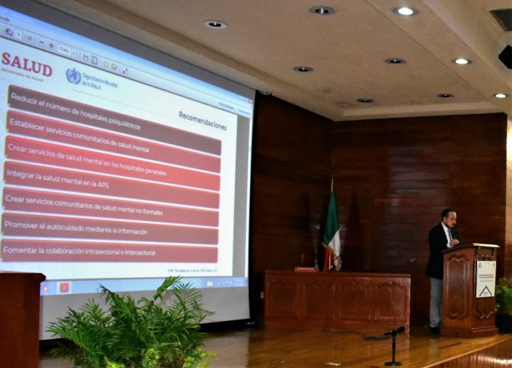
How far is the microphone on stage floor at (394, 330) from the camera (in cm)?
497.3
